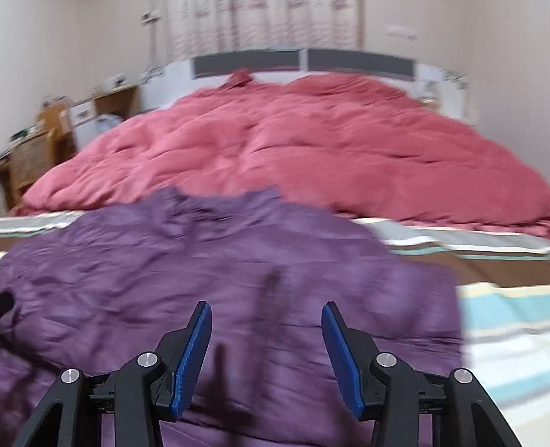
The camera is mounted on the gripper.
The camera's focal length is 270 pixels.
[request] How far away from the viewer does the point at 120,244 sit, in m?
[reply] 0.282 m
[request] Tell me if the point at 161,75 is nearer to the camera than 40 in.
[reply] no
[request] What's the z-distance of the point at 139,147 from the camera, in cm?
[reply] 74.3 cm
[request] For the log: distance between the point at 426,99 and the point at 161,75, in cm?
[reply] 226.7 cm
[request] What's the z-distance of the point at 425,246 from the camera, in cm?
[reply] 30.1 cm
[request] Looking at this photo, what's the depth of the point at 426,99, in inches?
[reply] 72.4 in
